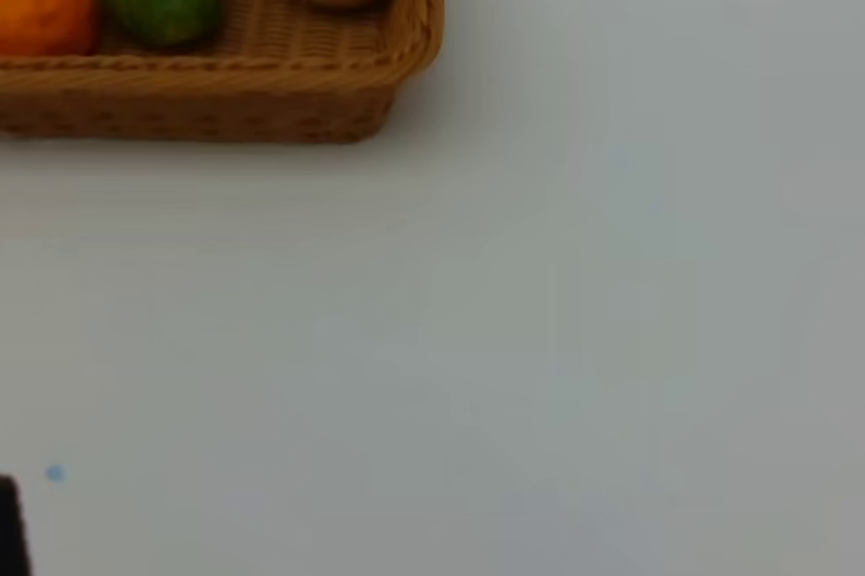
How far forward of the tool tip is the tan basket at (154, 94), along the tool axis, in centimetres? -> Roughly 36.3cm.
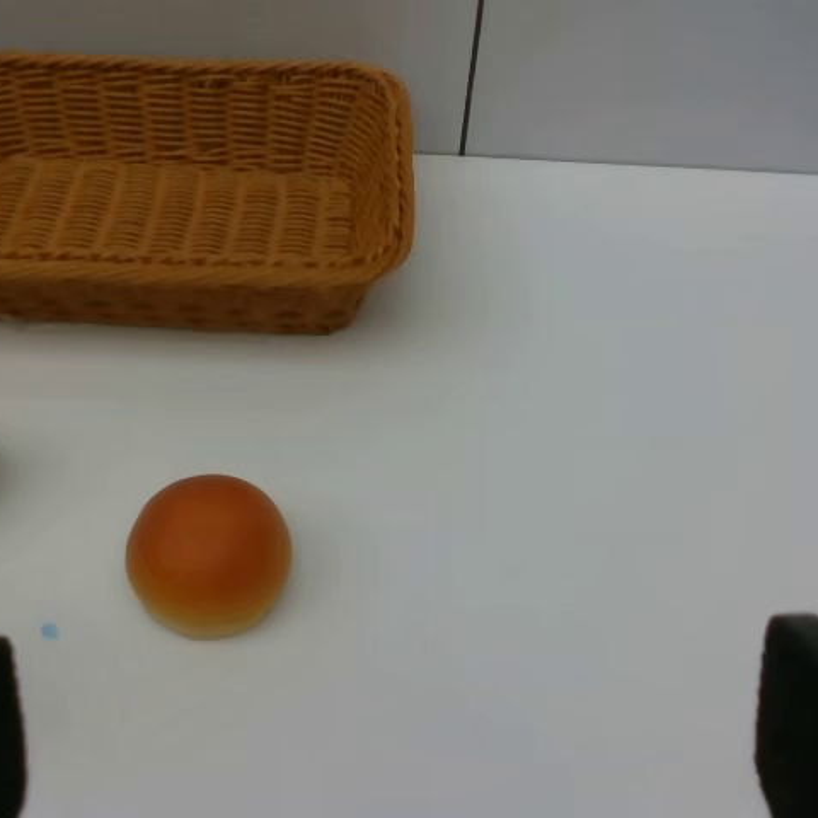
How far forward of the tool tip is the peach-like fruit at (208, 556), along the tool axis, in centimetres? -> Roughly 24.0cm.
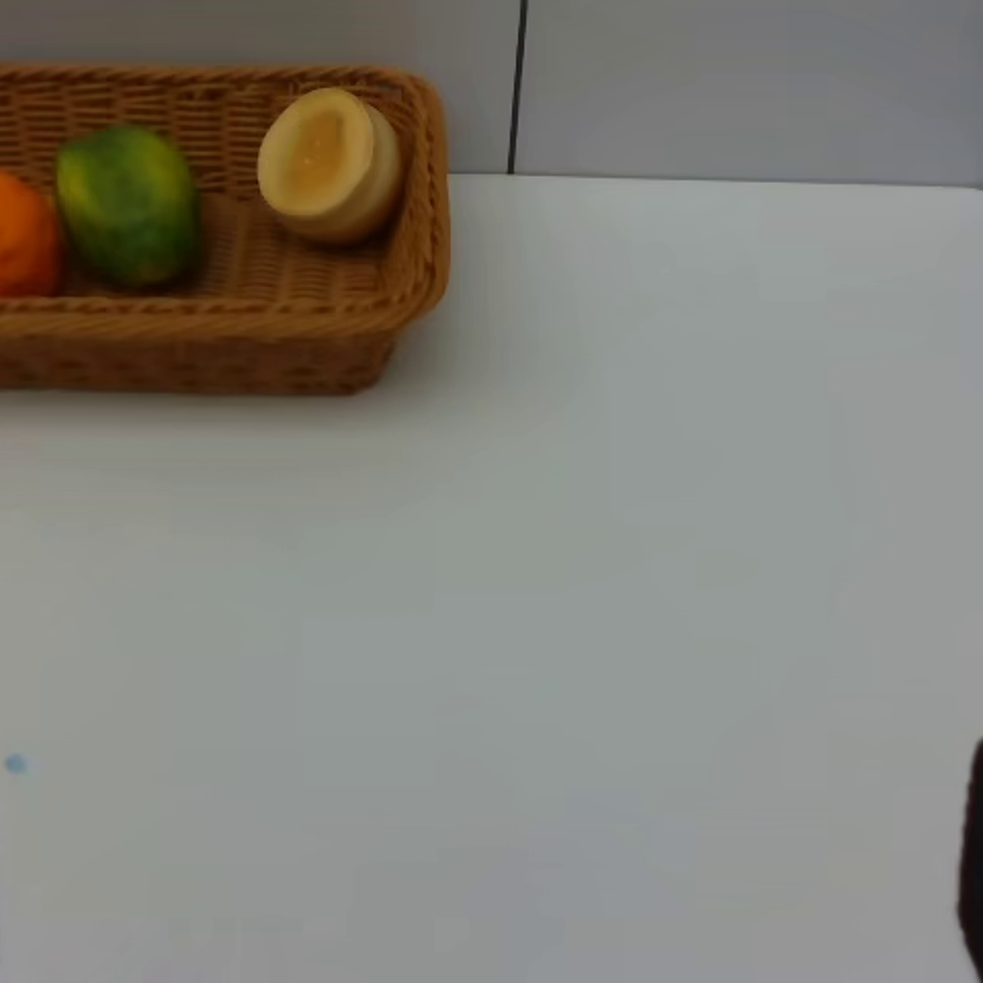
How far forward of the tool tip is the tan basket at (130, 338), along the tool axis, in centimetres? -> Roughly 36.2cm.
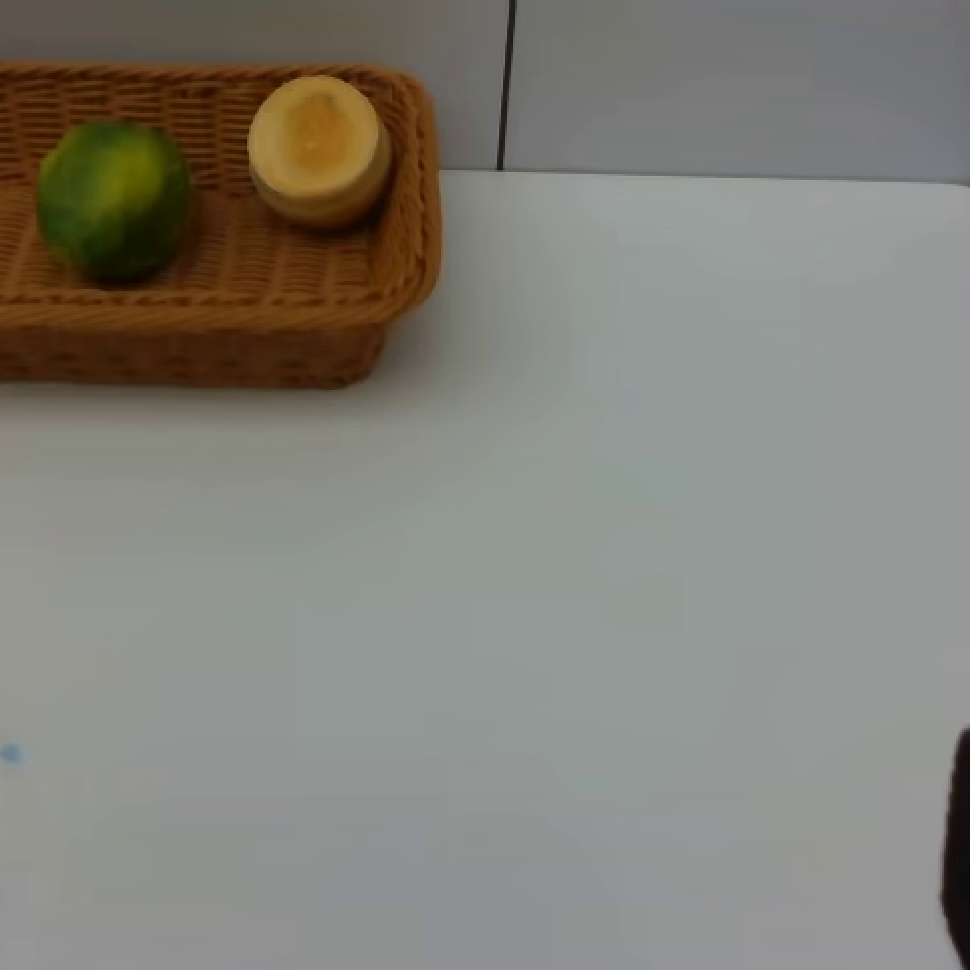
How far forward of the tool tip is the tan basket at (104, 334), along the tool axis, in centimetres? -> Roughly 37.7cm.
